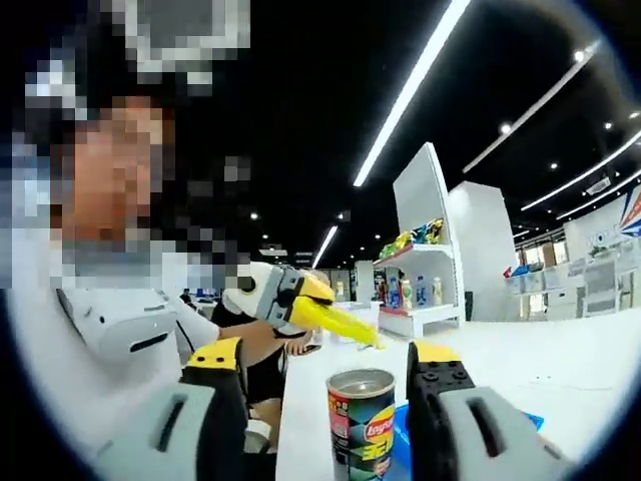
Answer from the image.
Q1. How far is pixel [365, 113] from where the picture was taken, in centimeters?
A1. 210.9 cm

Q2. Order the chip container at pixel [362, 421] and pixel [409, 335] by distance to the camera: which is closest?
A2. the chip container at pixel [362, 421]

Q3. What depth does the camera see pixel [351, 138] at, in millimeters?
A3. 2507 mm

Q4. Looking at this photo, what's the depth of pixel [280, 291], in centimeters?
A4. 26.9 cm

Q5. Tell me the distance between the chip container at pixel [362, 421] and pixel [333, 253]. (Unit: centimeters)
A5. 597.6 cm

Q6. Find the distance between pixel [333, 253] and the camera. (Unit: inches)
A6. 240.4 in

